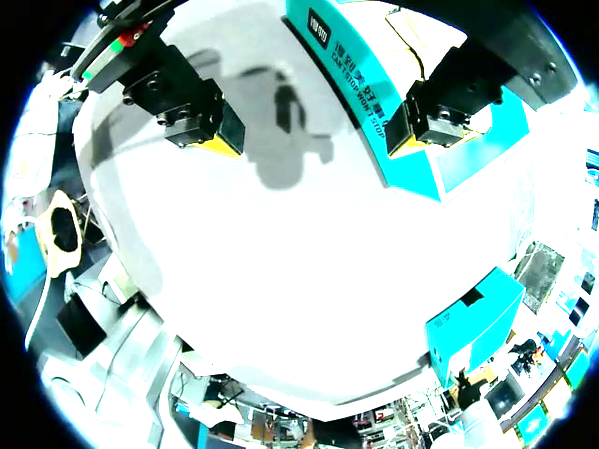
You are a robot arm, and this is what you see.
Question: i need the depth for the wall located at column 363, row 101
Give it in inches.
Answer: 8.4

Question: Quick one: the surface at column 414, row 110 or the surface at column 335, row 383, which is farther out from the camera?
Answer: surface at column 335, row 383

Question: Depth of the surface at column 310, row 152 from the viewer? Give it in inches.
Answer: 11.3

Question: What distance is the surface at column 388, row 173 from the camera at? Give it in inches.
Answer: 11.1

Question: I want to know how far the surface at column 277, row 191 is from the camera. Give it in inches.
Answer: 11.9

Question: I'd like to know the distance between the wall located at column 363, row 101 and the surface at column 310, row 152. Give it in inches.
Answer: 4.4

